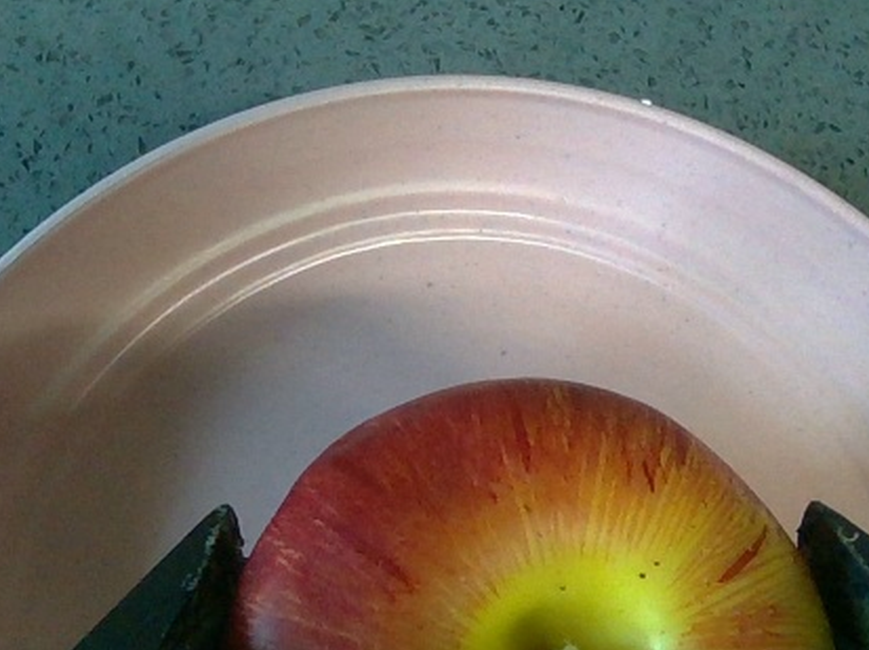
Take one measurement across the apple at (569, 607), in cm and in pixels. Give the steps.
True size ≈ 5.9 cm
Edge pixels: (234, 607), (821, 607)
Size in the image = 821 - 234 = 587 px
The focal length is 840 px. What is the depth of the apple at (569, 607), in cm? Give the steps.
Distance = focal length × true size / size in the image = 840 × 5.9 / 587 = 8.4 cm
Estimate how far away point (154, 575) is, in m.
0.082
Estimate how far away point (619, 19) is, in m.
0.197
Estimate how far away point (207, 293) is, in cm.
14.8
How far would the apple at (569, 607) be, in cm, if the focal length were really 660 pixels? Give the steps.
Distance = focal length × true size / size in the image = 660 × 5.9 / 587 = 6.6 cm
